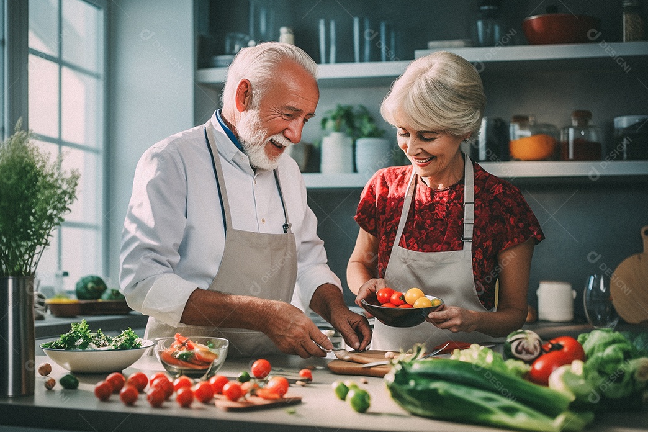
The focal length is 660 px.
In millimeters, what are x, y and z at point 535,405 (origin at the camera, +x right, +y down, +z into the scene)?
(330, 296, 1024)

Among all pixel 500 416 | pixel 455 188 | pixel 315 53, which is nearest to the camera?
pixel 500 416

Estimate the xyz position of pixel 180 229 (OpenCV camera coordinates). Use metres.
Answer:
(-0.38, 0.04, 1.74)

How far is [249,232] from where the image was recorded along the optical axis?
1.86 metres

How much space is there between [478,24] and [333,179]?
101 centimetres

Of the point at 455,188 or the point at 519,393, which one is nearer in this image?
the point at 519,393

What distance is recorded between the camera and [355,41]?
3356 millimetres

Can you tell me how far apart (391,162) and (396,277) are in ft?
3.95

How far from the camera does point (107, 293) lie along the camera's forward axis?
3.07m

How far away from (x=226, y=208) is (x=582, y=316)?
2.13m

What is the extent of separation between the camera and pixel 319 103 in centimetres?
371

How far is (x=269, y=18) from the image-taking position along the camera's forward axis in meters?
3.57

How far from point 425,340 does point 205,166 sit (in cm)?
88

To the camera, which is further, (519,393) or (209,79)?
(209,79)

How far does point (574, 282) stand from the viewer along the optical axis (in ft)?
11.0

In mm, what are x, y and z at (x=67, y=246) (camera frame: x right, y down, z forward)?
(-1310, 154, 3376)

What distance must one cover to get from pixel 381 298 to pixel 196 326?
19.8 inches

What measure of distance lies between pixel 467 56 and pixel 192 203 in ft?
5.75

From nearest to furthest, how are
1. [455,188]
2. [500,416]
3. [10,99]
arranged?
1. [500,416]
2. [455,188]
3. [10,99]

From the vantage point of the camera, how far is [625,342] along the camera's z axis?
1.22 meters

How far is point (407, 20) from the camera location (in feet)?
11.6

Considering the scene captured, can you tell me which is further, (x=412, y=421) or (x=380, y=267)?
(x=380, y=267)

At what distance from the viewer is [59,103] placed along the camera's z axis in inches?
131
